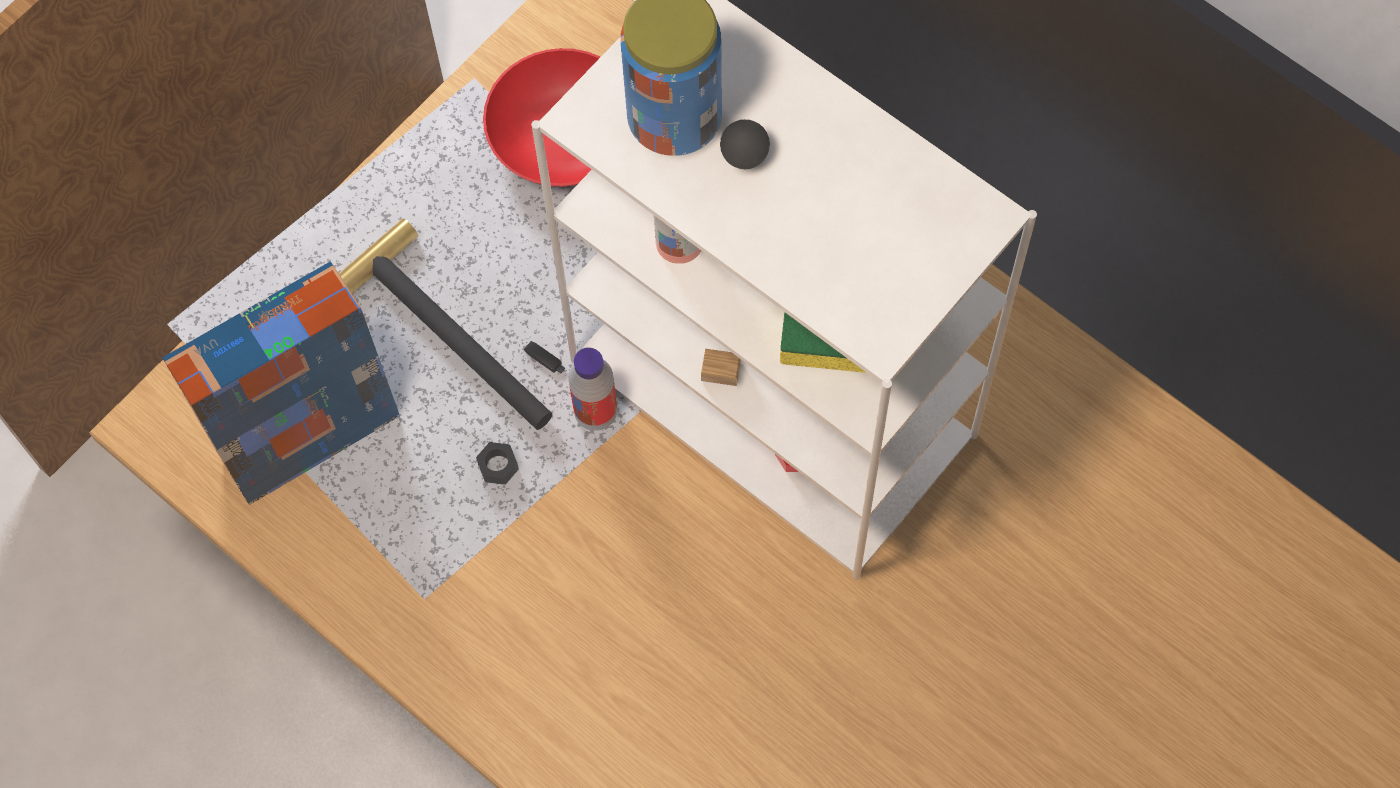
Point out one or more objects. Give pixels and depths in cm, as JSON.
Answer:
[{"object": "ball", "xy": [744, 144], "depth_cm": 197.4}, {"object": "jar", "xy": [672, 74], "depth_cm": 189.0}]

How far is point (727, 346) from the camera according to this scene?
2.14 meters

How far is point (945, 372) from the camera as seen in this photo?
212.2 centimetres

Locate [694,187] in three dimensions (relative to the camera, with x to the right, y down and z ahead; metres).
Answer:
(-0.005, -0.178, 2.004)

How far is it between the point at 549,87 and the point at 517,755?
76.6 centimetres

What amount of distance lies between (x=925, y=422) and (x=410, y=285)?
1.983 ft

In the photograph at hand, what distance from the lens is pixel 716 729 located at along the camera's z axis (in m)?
2.36

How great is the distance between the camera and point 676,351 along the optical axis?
7.615 feet

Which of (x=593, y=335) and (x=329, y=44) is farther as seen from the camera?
(x=329, y=44)

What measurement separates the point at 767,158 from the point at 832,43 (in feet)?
2.36

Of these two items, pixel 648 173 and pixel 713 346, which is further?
pixel 713 346

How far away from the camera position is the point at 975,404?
2490 millimetres

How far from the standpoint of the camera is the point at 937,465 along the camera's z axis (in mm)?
2455

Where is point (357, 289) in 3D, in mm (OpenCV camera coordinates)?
(-375, -114, 2540)

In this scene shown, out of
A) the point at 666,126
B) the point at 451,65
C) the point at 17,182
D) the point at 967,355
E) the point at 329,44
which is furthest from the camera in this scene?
the point at 451,65

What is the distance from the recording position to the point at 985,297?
7.054 feet

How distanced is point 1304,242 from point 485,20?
153.0 cm

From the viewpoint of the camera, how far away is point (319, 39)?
9.955 ft
